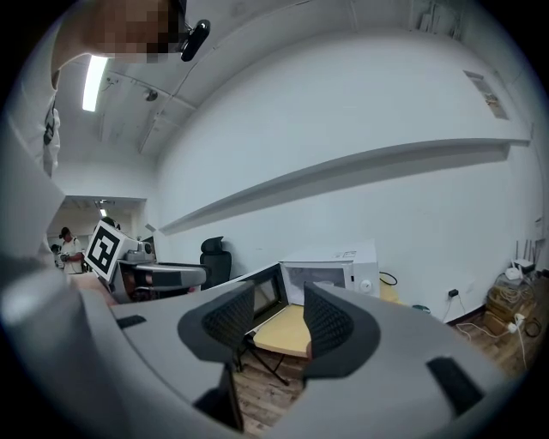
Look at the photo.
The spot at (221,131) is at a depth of 117.5cm.
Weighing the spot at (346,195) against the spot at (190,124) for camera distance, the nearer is the spot at (346,195).
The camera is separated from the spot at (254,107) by 98.6cm.
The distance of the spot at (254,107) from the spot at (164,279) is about 141.0cm.
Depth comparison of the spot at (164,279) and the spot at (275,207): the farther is the spot at (275,207).
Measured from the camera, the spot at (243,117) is 104.3cm away.
